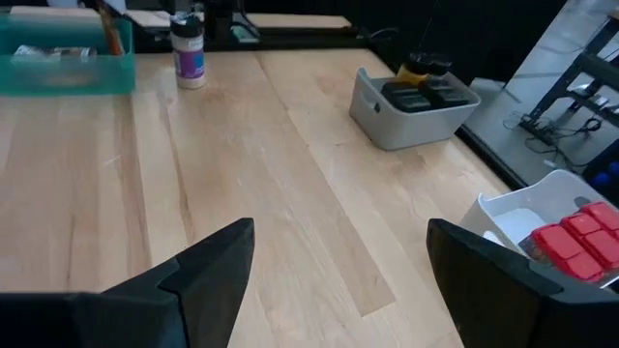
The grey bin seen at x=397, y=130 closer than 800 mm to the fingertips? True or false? True.
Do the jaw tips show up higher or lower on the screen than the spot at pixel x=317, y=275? Higher.
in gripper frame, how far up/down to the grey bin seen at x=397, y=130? Down by 49 mm.
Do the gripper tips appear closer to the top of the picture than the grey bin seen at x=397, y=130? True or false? False.
